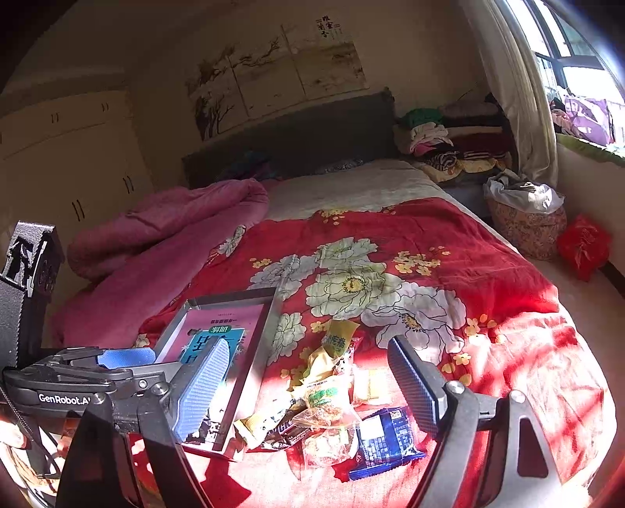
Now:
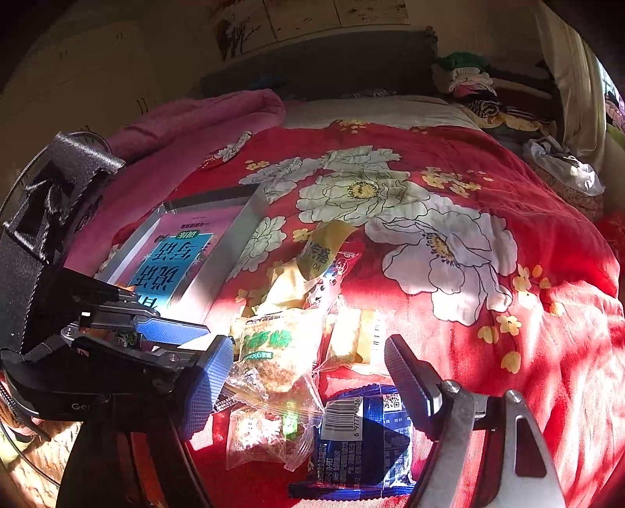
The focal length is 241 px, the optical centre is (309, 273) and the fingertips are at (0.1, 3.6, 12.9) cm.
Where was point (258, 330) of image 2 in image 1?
[316, 390]
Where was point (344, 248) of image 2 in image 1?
[353, 336]
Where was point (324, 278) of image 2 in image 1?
[344, 356]
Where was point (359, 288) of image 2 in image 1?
[364, 357]
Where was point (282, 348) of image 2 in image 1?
[333, 396]
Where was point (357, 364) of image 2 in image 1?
[371, 399]
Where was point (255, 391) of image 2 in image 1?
[322, 421]
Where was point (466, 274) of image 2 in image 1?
[430, 335]
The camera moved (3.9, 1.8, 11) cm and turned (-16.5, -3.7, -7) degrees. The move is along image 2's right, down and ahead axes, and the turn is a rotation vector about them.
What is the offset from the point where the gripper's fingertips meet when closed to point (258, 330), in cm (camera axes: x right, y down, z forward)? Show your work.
In image 1: (316, 390)
Lens distortion: small
Without the rotation = (316, 390) rotated by (16.5, 3.7, 7) degrees = (321, 314)
Shift in x = 321 - 258 = 63 px
Pixels from centre = 321 - 309 = 12 px
Depth = (focal length * move right - pixels from centre * move ahead) / shift = (241 * 3.9 - 12 * 11) / 63 = (939.9 - 132) / 63 = 807.9 / 63 = 12.8 cm
Right of the camera = (x - centre x) * depth / focal length = (258 - 309) * 12.8 / 241 = -2.7 cm
Down from the camera = (y - centre y) * depth / focal length = (330 - 273) * 12.8 / 241 = 3.0 cm
From the fingertips = (right, down, depth) - fingertips = (-2.7, 3.0, 12.8) - (0.1, 3.6, 12.9) = (-2.8, -0.6, -0.1) cm
Between the fingers? maybe
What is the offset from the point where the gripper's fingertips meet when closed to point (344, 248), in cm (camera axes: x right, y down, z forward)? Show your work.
In image 1: (353, 336)
Lens distortion: too large to triangulate
Depth: about 16.2 cm
Right of the camera = (x - centre x) * depth / focal length = (344 - 309) * 16.2 / 241 = 2.4 cm
Down from the camera = (y - centre y) * depth / focal length = (248 - 273) * 16.2 / 241 = -1.7 cm
From the fingertips = (right, down, depth) - fingertips = (2.4, -1.7, 16.2) - (0.1, 3.6, 12.9) = (2.3, -5.3, 3.3) cm
Between the fingers? no
